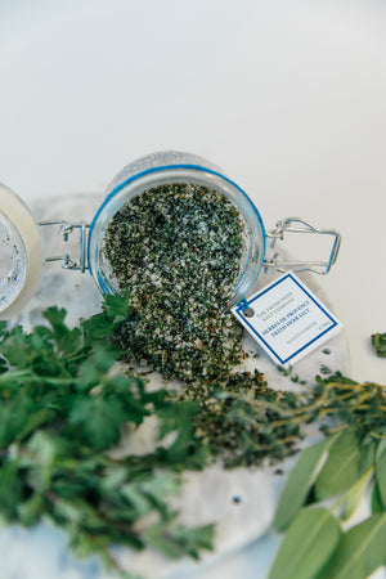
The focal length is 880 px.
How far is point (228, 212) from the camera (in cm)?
38.8
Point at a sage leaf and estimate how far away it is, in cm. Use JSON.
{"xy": [300, 483], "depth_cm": 34.0}
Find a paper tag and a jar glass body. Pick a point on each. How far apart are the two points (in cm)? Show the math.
Paper tag: pixel (287, 319), depth ≈ 40.4 cm
Jar glass body: pixel (176, 175), depth ≈ 36.8 cm
Offset across the image ≈ 8.0 cm
Depth offset = 40.4 - 36.8 = 3.6 cm
Distance = √(offset across the image² + depth offset²) = √(8.0² + 3.6²) = 8.8 cm
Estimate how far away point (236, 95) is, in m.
0.539
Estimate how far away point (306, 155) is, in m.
0.513
